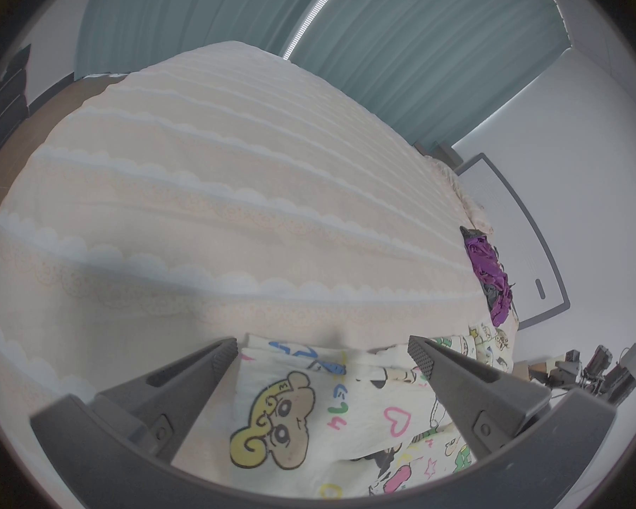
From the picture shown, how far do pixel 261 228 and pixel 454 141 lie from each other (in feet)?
7.51

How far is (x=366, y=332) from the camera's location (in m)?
0.15

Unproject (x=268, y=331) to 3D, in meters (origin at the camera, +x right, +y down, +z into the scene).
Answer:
(-0.031, 0.048, 0.108)

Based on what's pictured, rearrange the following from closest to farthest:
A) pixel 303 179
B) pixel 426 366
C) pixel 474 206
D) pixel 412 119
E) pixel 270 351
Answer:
pixel 426 366, pixel 270 351, pixel 303 179, pixel 474 206, pixel 412 119

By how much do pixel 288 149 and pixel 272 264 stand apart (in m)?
0.16

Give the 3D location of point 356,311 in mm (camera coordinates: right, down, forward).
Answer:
(33, 50, 154)

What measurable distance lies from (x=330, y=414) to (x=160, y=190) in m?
0.19

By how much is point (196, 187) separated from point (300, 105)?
0.34 m

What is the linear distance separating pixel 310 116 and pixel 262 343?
404 mm

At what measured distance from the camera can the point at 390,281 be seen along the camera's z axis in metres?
0.20

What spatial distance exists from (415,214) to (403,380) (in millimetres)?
338

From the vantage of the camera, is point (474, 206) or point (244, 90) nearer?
point (244, 90)

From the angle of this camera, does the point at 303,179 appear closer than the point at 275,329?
No

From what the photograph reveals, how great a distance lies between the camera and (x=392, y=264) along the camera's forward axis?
218mm

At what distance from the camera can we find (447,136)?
1425mm

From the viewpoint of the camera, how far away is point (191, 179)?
0.12 m

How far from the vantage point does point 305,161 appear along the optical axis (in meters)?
0.22

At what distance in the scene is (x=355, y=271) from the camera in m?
0.18

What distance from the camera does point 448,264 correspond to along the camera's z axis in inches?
13.78

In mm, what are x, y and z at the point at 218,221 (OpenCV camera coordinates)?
(-73, -24, 124)

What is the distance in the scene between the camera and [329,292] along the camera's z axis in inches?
5.85

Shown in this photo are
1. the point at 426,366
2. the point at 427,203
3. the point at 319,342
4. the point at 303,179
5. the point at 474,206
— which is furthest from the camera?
the point at 474,206
